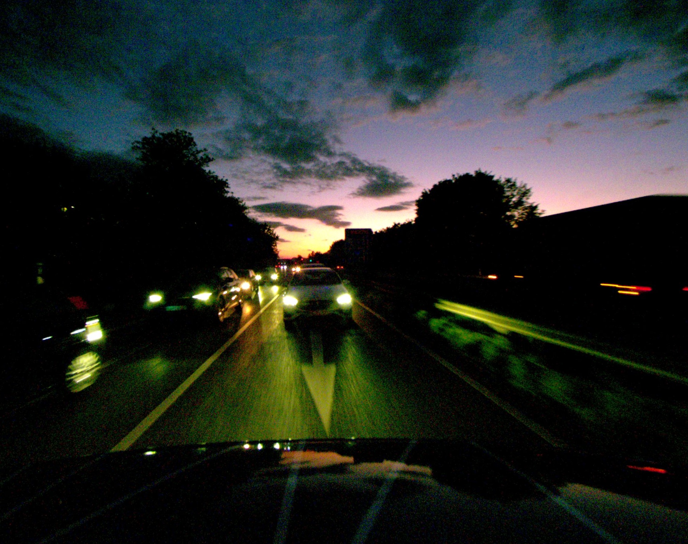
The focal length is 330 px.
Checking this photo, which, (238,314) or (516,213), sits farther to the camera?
(516,213)

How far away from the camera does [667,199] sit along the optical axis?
12.0m

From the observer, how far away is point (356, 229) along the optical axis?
31.1 meters

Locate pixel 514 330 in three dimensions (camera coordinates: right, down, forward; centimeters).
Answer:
(240, 83, 507)

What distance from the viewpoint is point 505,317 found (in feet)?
17.9

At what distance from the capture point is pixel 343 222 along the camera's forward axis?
101 ft

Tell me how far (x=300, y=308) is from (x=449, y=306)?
3.30 meters

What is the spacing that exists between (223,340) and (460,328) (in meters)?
5.04

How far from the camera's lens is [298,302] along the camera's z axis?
325 inches

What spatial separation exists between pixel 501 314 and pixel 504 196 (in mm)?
36240

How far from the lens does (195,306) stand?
7924 millimetres

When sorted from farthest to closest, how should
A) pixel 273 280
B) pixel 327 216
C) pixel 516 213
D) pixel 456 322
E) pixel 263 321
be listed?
1. pixel 516 213
2. pixel 327 216
3. pixel 273 280
4. pixel 263 321
5. pixel 456 322

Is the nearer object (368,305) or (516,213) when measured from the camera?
(368,305)

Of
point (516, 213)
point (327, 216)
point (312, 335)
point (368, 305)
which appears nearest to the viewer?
point (312, 335)

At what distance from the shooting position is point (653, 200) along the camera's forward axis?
12.5 m

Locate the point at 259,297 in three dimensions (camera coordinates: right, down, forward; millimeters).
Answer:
(-4538, 1368, 17068)

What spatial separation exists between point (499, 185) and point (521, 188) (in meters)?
2.08

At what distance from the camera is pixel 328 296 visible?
8548mm

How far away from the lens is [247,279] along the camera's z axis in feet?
56.0

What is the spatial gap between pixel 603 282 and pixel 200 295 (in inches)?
616

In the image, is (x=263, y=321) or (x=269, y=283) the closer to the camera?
(x=263, y=321)

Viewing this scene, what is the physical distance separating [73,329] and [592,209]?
58.1 feet

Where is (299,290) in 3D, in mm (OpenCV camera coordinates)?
(-1274, 517, 9142)
